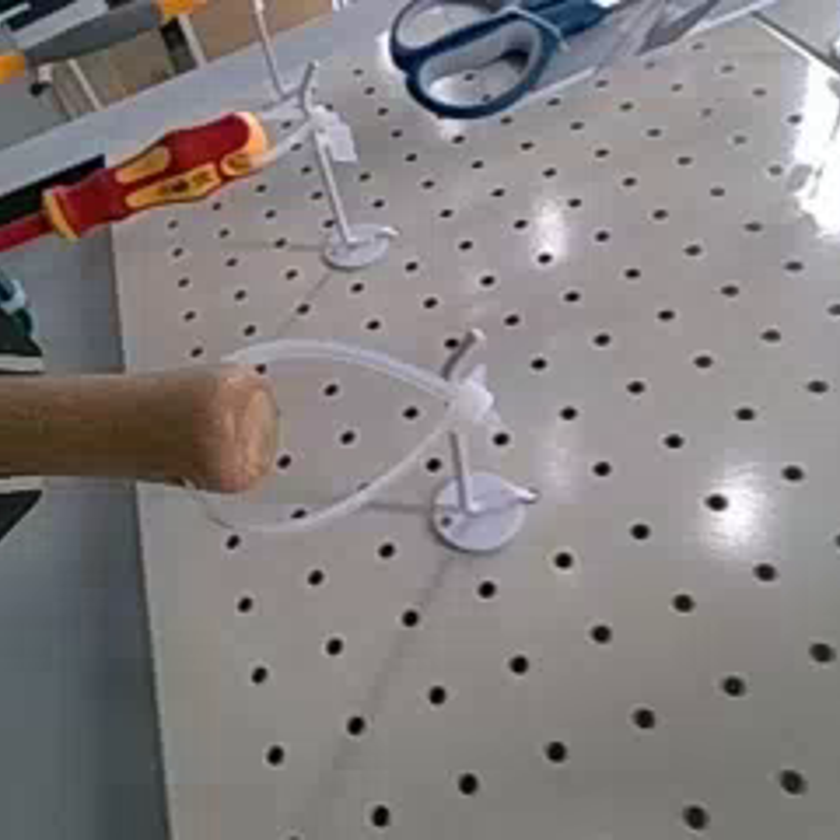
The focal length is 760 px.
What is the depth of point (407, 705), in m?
0.25
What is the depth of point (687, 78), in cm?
41.2
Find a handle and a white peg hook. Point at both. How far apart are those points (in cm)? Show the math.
Handle: at (43, 428), depth: about 10.7 cm
White peg hook: at (470, 509), depth: about 28.3 cm
Offset in the image plane: about 9.4 cm
Depth offset = 28.3 - 10.7 = 17.6 cm
Total distance = sqrt(offset in the image plane^2 + depth offset^2) = sqrt(9.4^2 + 17.6^2) = 20.0 cm
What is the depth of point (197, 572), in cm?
30.4
